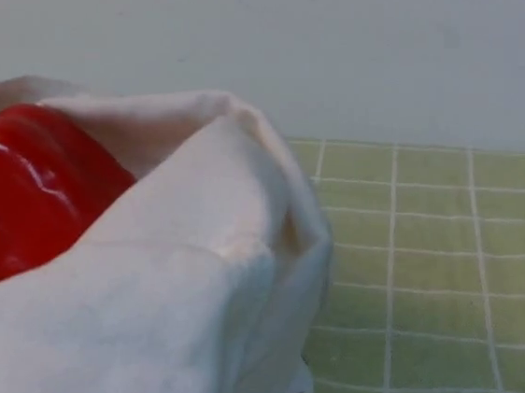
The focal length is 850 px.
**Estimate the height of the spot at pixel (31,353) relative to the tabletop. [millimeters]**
about 114 mm

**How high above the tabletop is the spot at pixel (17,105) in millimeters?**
about 113 mm

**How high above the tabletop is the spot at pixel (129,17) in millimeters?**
about 76 mm

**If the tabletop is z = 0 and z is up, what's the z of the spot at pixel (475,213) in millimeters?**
about 0 mm

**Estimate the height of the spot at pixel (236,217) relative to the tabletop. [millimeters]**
about 134 mm

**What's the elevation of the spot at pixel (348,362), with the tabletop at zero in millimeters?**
about 0 mm

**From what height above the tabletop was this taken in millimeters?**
about 248 mm

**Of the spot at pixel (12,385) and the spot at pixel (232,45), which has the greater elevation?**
the spot at pixel (12,385)

